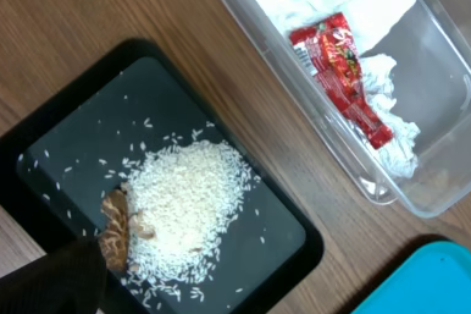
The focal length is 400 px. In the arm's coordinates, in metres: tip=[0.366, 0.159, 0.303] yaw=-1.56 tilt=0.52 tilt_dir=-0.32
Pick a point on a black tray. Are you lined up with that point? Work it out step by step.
Black tray: at (87, 126)
Spot straight below the gripper: (239, 164)
Gap right in the image ≈ -0.144 m
Gap up in the image ≈ 0.036 m
Image right, in the arm's axes = (cos(yaw), sin(yaw)) = (cos(-1.56), sin(-1.56)) = (0.011, -1.000)
Image up, in the arm's axes = (-sin(yaw), cos(yaw)) = (1.000, 0.011)
Move = gap right × image right + gap up × image up = -0.144 × (0.011, -1.000) + 0.036 × (1.000, 0.011) = (0.034, 0.144) m
Goal = tip + move = (0.366, 0.159) + (0.034, 0.144) = (0.400, 0.303) m
Distance to move = √(0.034² + 0.144²) = 0.148 m
Lined up (within 0.02 m)? 0.148 ≥ 0.02, so no
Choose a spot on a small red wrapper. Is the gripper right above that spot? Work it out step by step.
Small red wrapper: at (325, 47)
Spot straight below the gripper: (239, 164)
Gap right in the image ≈ 0.078 m
Gap up in the image ≈ 0.114 m
Image right, in the arm's axes = (cos(yaw), sin(yaw)) = (cos(-1.56), sin(-1.56)) = (0.011, -1.000)
Image up, in the arm's axes = (-sin(yaw), cos(yaw)) = (1.000, 0.011)
Move = gap right × image right + gap up × image up = 0.078 × (0.011, -1.000) + 0.114 × (1.000, 0.011) = (0.115, -0.077) m
Goal = tip + move = (0.366, 0.159) + (0.115, -0.077) = (0.481, 0.082) m
Distance to move = √(0.115² + (-0.077)²) = 0.138 m
Lined up (within 0.02 m)? 0.138 ≥ 0.02, so no
